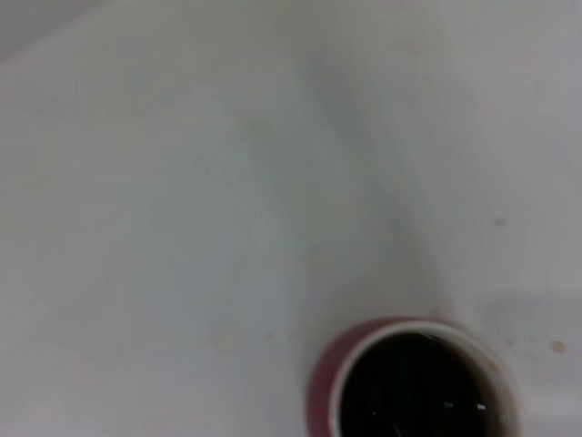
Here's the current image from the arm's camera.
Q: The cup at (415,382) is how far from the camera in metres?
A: 0.273 metres
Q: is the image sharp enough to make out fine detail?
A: No, it's soft and blurry, so fine detail is lost.
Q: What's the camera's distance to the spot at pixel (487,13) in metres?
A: 0.377 metres
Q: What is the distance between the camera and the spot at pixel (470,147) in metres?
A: 0.349 metres
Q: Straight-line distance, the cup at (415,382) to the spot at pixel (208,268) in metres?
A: 0.130 metres
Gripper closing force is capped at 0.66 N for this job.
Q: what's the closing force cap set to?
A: The closing force cap is 0.66 N.
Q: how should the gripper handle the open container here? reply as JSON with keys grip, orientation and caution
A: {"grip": "gentle hold around the outer wall", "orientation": "keep upright", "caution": "may hold dark liquid, so move slowly and don't tilt"}
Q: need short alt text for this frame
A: A pinkish-red cup with a pale rim and dark interior sits at the bottom edge of a whitish surface.
